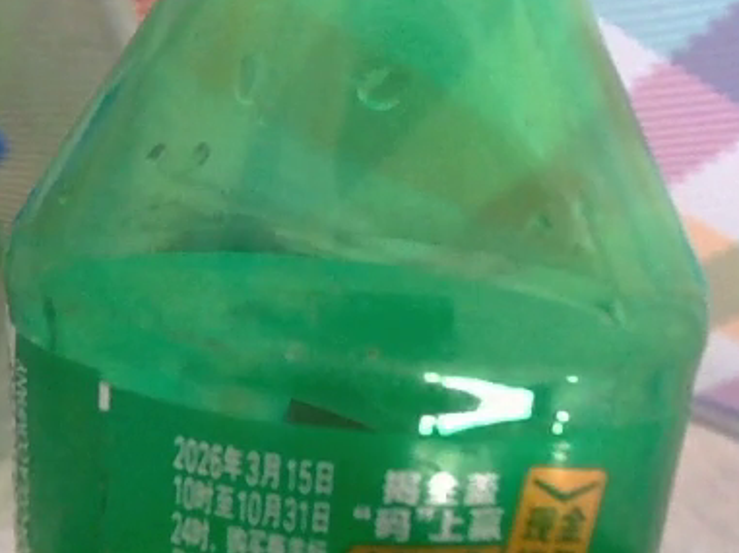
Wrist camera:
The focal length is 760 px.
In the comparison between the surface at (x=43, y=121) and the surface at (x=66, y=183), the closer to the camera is the surface at (x=66, y=183).
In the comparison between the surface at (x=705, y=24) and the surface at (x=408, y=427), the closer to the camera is the surface at (x=408, y=427).
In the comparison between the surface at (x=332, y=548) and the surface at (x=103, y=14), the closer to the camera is the surface at (x=332, y=548).
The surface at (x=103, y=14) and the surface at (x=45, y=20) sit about 3.0 cm from each other.
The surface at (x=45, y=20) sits 23.7 cm from the camera.
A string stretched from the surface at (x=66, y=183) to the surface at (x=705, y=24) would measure 44.9 cm.
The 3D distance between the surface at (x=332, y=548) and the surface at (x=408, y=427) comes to 0.9 cm.
